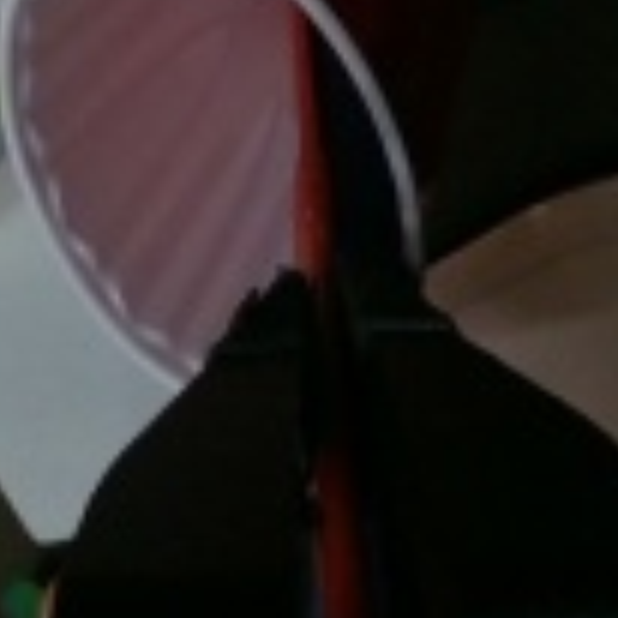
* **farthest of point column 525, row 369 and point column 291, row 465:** point column 525, row 369
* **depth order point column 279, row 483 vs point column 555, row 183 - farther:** point column 555, row 183
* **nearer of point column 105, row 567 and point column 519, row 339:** point column 105, row 567
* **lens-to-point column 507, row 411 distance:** 3.7in
